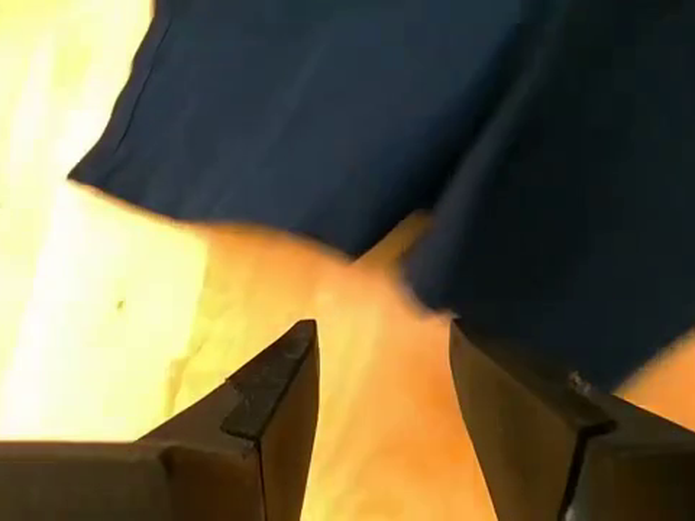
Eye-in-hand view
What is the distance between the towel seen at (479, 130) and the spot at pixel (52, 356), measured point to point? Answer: 19.1 centimeters
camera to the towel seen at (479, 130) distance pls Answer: 14.9 centimeters
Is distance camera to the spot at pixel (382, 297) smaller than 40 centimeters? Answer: yes
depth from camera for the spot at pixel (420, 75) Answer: 15.6 centimeters
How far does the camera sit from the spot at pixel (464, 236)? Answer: 14.2 centimeters
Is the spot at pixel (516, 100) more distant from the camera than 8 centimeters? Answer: yes
